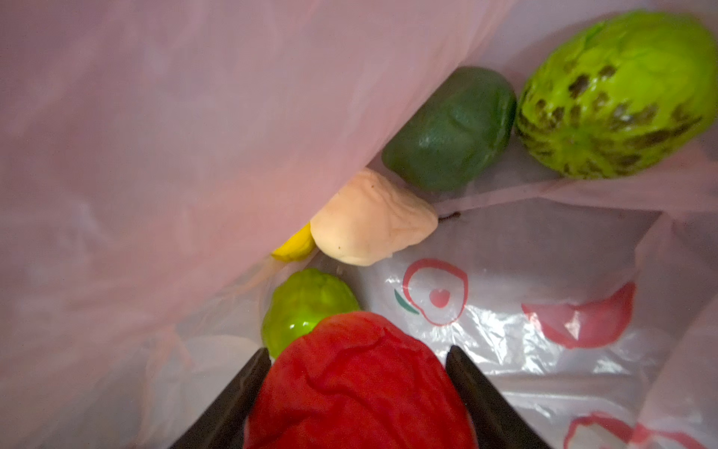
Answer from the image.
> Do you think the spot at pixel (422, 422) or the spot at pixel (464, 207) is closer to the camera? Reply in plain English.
Between the spot at pixel (422, 422) and the spot at pixel (464, 207), the lens is nearest to the spot at pixel (422, 422).
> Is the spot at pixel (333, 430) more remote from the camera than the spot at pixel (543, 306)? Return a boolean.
false
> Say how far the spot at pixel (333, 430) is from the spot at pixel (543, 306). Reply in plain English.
In the real scene, the spot at pixel (333, 430) and the spot at pixel (543, 306) are separated by 16.5 centimetres, point to point.
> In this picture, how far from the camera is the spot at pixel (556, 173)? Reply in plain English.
From the lens, the spot at pixel (556, 173) is about 16.6 centimetres away.
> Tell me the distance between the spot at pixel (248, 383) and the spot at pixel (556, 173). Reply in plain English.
Between the spot at pixel (248, 383) and the spot at pixel (556, 173), the distance is 20.2 centimetres.
